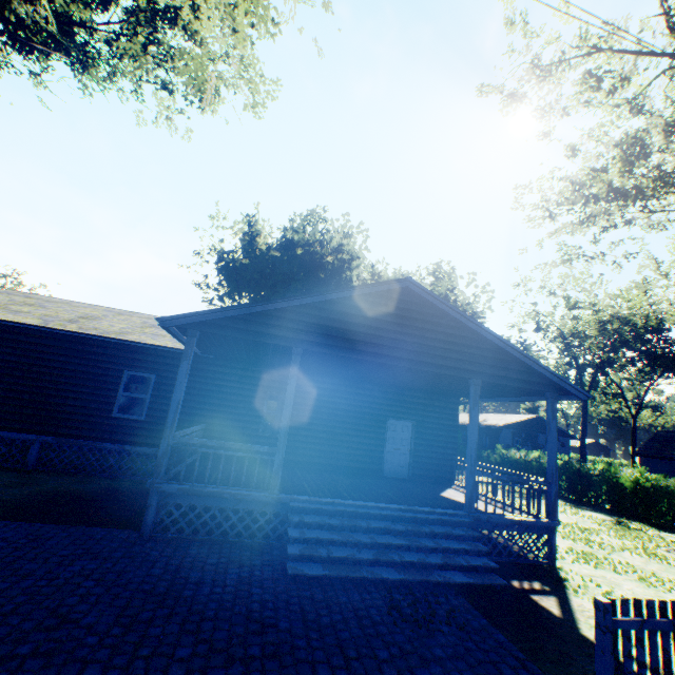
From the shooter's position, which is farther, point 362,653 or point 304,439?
point 304,439

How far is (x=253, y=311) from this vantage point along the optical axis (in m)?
7.84

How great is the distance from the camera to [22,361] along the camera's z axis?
1136 centimetres

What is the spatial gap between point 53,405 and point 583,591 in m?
15.7

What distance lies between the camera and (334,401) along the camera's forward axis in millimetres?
13383

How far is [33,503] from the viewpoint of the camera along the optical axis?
8.02m

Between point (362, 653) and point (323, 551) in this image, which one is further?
point (323, 551)

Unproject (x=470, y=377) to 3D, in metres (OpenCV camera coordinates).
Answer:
(3.68, 1.09, 9.31)

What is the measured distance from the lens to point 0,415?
10.9m

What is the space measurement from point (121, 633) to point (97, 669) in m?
0.60

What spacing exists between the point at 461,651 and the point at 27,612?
5.80 m

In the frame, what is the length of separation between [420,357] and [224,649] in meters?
6.97

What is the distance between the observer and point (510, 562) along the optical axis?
8555 mm

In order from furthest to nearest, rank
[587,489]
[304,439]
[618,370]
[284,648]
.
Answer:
[618,370], [587,489], [304,439], [284,648]

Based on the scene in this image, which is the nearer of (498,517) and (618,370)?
(498,517)

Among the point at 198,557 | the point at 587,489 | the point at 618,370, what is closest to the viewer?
the point at 198,557

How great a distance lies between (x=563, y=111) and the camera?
13742mm

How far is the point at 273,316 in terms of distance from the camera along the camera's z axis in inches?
332

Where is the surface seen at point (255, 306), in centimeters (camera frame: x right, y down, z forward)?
(-191, -73, 788)

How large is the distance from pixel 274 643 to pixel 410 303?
7.56 m

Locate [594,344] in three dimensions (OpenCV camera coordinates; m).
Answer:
(33.22, 0.89, 43.66)

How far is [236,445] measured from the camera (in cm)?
773

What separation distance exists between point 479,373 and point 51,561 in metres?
9.86
